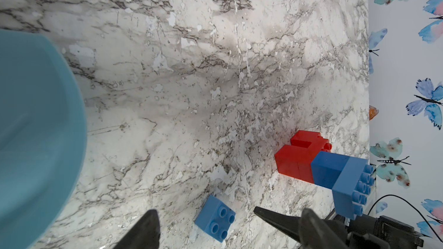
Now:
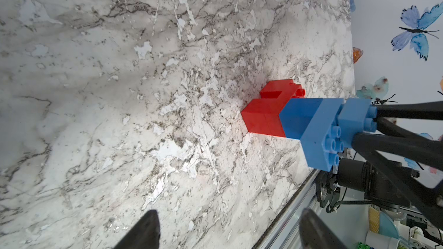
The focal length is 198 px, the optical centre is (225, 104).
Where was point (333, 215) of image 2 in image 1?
out of view
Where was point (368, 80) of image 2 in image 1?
[382, 138]
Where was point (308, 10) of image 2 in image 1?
[333, 70]
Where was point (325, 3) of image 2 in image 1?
[348, 66]
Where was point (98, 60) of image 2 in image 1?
[187, 98]
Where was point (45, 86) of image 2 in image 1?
[156, 112]
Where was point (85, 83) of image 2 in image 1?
[178, 113]
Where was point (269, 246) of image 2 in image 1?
out of view
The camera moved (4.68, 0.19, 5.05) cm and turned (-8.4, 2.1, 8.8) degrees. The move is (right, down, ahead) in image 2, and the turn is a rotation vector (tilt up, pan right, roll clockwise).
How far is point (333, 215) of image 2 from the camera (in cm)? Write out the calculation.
Match in image 1: out of view, so can't triangulate
Estimated depth: about 49.8 cm
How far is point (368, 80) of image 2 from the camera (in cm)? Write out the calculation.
Match in image 1: (382, 138)
Lens distortion: small
Without the rotation = (382, 138) rotated by (8.4, -2.1, -8.8) degrees = (371, 85)
Disparity in y = 85 - 80 = 5 px, too small to triangulate
Estimated depth: about 68.2 cm
